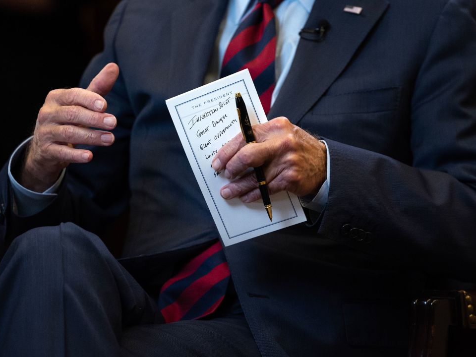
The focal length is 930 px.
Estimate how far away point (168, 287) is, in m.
1.137
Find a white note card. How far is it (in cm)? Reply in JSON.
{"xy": [211, 134], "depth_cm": 98.1}
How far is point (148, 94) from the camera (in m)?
1.185
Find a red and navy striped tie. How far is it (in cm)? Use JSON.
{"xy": [196, 286], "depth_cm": 111.1}
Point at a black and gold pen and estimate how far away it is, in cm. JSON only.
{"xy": [249, 140], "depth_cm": 96.1}
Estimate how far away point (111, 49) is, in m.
1.244
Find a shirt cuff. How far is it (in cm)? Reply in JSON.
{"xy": [27, 196], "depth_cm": 111.5}
